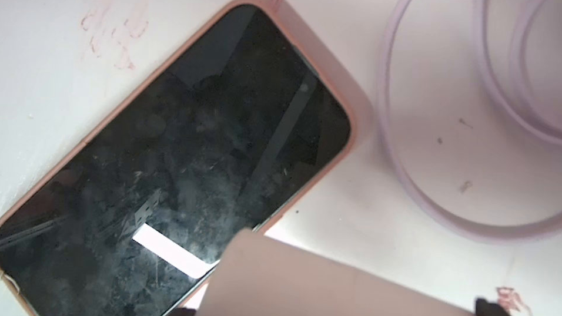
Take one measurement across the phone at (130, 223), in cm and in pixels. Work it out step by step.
Real span ≈ 15.1 cm
Edges: (32, 314), (307, 60)
Apparent span = √((307 − 32)² + (314 − 60)²) = 374 px
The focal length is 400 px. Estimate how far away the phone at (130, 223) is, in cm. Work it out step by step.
Distance = focal length × real span ÷ apparent span = 400 × 15.1 ÷ 374 = 16.1 cm
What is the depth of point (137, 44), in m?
0.170
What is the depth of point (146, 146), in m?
0.161
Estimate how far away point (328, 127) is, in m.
0.159
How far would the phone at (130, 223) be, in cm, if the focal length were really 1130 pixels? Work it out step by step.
Distance = focal length × real span ÷ apparent span = 1130 × 15.1 ÷ 374 = 45.6 cm
